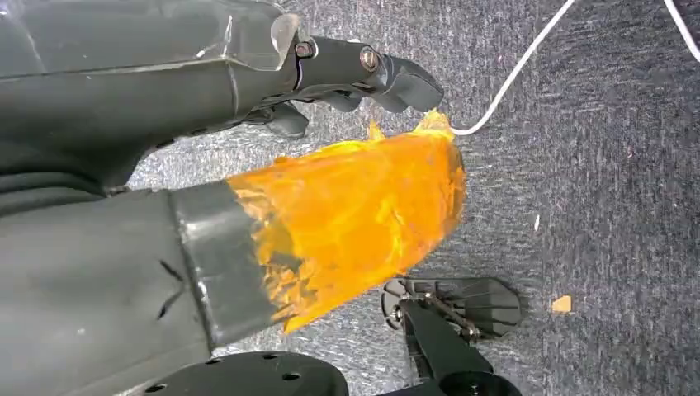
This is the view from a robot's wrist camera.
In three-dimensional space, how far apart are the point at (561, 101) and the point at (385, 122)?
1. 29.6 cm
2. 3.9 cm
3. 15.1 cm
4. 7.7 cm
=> 1. 29.6 cm
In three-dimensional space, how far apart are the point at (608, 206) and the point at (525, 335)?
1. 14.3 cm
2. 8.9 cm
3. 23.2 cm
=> 3. 23.2 cm
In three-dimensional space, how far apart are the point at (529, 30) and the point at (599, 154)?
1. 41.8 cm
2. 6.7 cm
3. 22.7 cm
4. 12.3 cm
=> 3. 22.7 cm
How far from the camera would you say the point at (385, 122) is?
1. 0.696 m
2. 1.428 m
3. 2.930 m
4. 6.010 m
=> 1. 0.696 m
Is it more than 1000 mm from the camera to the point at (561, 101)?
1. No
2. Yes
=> 1. No
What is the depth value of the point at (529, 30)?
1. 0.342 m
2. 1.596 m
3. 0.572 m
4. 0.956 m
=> 3. 0.572 m
